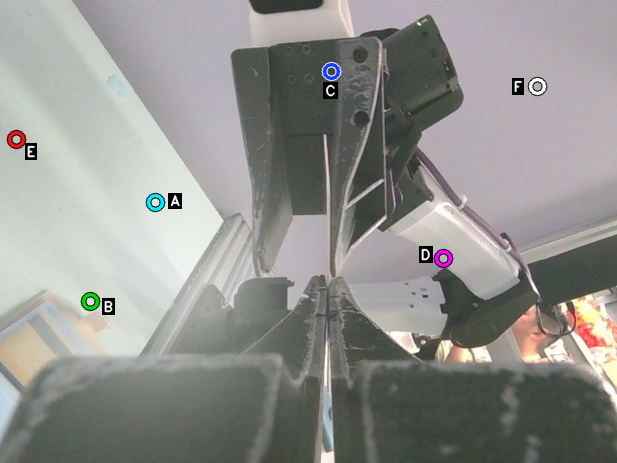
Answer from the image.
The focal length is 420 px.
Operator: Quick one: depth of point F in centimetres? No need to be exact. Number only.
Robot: 61
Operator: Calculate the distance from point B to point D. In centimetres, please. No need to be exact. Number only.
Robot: 37
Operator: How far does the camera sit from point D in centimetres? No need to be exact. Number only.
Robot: 42
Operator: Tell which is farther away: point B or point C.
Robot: point B
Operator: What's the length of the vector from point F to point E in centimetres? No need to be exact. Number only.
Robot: 68
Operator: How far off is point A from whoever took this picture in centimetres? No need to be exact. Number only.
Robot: 61
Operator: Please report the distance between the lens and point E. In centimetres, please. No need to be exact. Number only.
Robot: 44
